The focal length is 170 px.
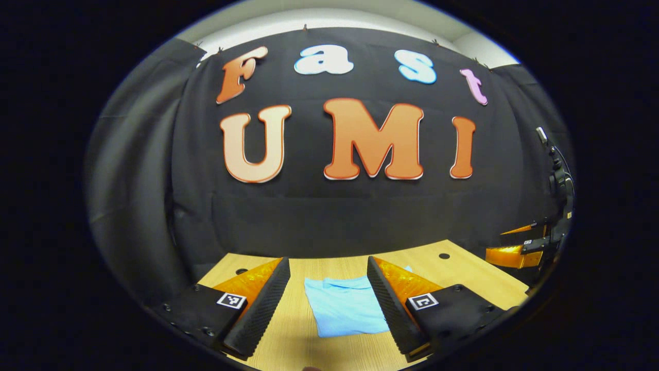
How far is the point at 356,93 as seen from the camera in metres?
0.51

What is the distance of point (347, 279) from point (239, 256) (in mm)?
491

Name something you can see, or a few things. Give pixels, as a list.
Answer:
- table (463, 280)

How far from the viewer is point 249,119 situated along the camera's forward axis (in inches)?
20.30

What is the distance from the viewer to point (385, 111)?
0.52 m

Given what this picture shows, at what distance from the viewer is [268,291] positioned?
81 millimetres

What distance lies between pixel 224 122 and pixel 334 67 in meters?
0.51

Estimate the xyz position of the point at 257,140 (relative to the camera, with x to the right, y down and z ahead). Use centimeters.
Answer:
(-27.0, -20.5, 54.3)

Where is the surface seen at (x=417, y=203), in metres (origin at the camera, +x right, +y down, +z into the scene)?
(0.353, 0.064, 0.600)

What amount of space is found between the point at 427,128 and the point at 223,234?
1.00m

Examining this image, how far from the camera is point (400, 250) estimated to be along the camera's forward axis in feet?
2.23

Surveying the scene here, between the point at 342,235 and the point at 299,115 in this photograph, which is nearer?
the point at 299,115

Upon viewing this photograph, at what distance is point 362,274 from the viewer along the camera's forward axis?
1.760ft

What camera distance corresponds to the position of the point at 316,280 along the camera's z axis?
19.66 inches

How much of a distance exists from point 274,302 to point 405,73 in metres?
0.83

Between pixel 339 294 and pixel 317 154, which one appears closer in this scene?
pixel 339 294

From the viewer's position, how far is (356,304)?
14.40 inches
